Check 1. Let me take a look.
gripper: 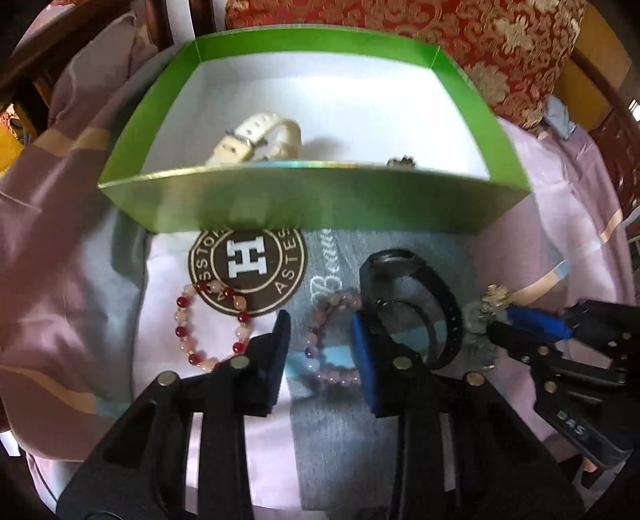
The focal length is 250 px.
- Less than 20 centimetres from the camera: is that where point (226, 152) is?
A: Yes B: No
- A
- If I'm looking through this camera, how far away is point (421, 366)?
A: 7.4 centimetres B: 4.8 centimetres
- A
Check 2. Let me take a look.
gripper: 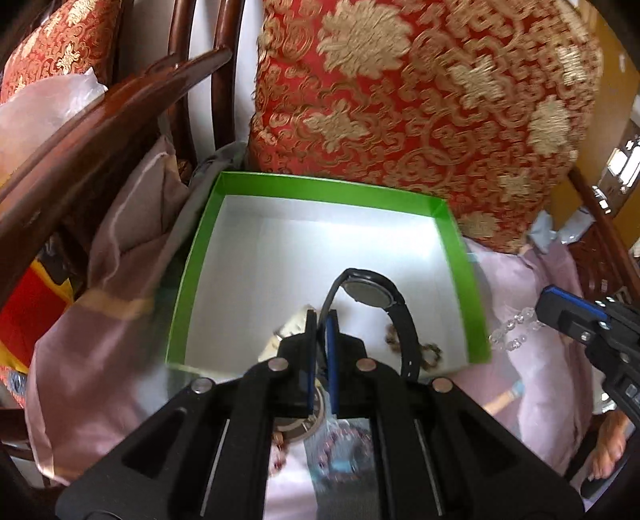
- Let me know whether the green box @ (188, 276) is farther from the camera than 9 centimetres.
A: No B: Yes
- B
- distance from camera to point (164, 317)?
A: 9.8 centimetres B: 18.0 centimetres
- B
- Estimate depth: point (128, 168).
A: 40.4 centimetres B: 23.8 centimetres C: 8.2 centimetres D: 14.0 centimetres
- D
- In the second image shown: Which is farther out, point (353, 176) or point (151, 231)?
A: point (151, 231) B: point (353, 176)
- B
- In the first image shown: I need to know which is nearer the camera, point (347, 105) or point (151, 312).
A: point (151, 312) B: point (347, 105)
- A
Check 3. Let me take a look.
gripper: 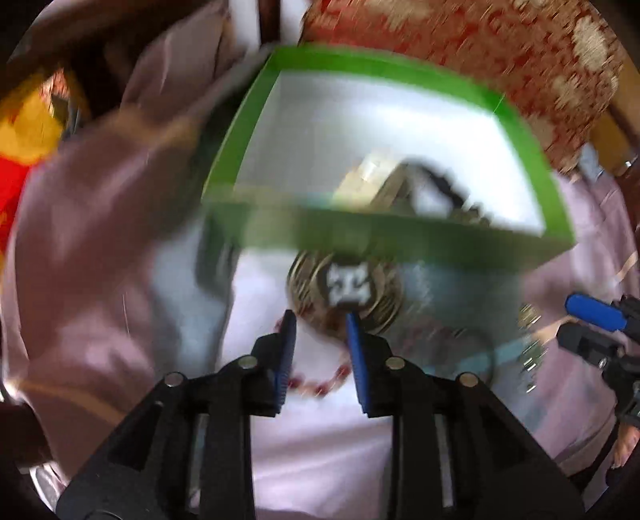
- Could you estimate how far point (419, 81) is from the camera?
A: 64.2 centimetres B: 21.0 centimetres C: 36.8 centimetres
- B
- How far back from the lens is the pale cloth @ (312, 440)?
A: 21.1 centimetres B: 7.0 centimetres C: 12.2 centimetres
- C
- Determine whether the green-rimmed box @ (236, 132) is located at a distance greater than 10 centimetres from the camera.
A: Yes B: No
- A
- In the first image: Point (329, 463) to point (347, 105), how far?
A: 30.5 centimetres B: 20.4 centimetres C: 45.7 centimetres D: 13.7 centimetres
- A
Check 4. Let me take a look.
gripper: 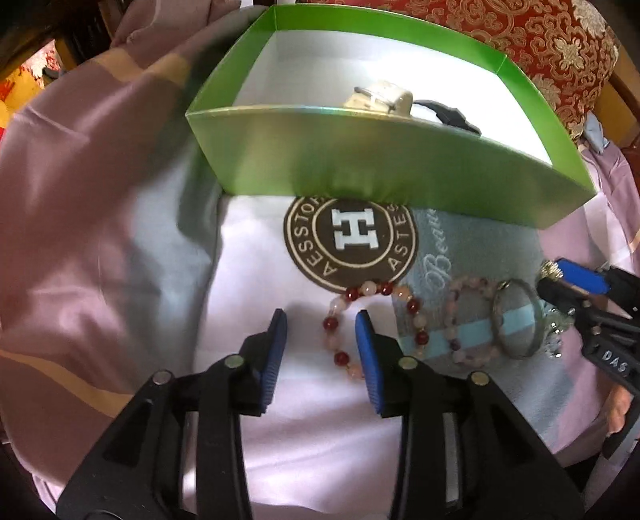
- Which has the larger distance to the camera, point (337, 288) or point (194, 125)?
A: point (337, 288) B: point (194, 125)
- A
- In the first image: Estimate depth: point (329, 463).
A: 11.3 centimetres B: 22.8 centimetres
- A
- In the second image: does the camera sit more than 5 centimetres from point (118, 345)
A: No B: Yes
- B
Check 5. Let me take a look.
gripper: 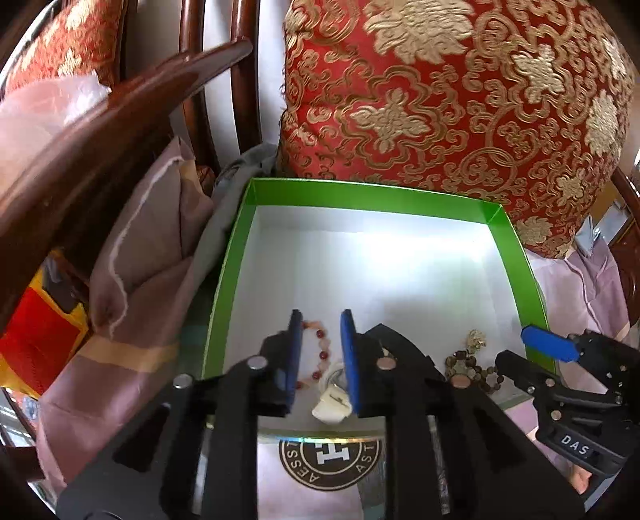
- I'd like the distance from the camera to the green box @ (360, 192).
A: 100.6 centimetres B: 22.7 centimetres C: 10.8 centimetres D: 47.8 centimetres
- B
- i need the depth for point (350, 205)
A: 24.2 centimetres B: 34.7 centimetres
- A
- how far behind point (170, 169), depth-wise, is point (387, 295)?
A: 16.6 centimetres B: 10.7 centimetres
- B
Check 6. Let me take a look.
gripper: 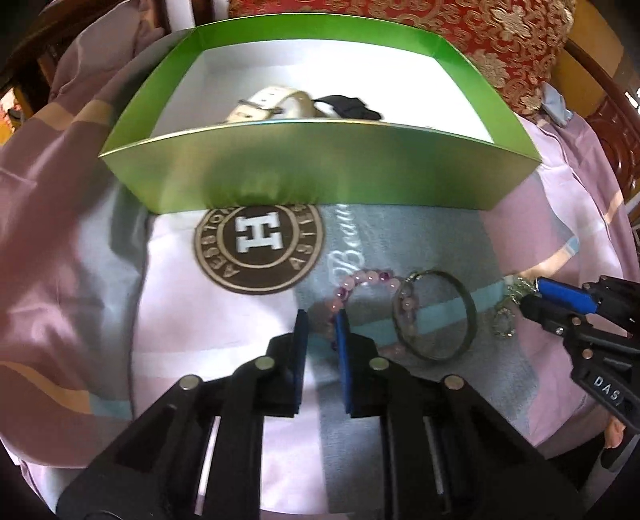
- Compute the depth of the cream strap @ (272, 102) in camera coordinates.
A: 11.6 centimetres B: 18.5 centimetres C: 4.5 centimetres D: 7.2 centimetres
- A
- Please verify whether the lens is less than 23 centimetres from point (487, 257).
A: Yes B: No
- A
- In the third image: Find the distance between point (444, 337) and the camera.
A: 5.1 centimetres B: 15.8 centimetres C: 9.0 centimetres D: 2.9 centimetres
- B
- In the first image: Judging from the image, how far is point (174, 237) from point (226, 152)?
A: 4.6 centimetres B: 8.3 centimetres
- B
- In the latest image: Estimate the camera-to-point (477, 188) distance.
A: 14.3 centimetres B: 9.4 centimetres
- A
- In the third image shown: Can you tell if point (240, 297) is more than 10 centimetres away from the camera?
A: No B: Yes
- B
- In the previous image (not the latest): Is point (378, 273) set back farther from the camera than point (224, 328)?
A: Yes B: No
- A
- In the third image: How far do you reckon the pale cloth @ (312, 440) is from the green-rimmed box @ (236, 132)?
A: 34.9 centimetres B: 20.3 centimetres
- B
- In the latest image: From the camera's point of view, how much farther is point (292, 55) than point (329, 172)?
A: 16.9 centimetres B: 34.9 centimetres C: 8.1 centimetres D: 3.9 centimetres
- C
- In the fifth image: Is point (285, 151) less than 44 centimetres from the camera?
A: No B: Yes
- B
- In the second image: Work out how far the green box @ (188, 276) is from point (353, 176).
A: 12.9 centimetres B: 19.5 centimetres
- B
